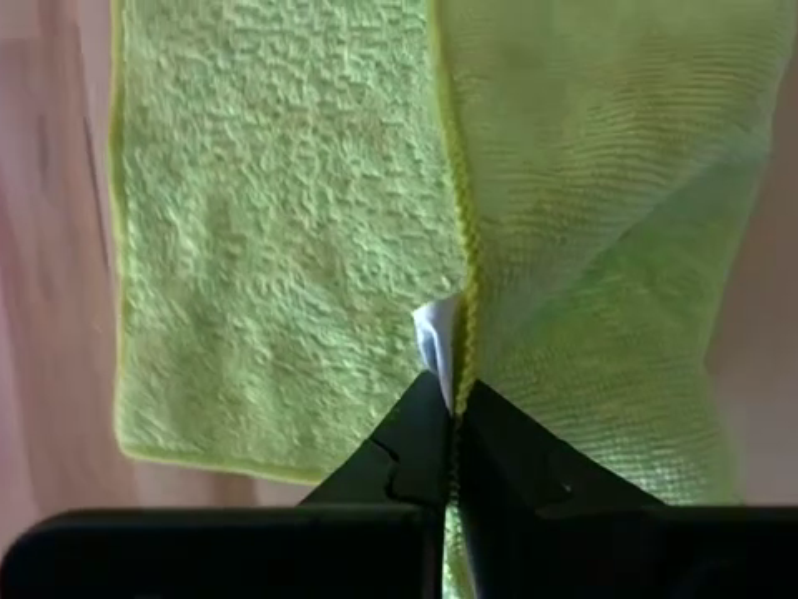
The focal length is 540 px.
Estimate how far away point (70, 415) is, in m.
0.18
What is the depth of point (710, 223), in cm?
13.4
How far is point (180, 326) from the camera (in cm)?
16.4
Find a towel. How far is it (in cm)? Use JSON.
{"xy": [388, 155], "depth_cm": 14.9}
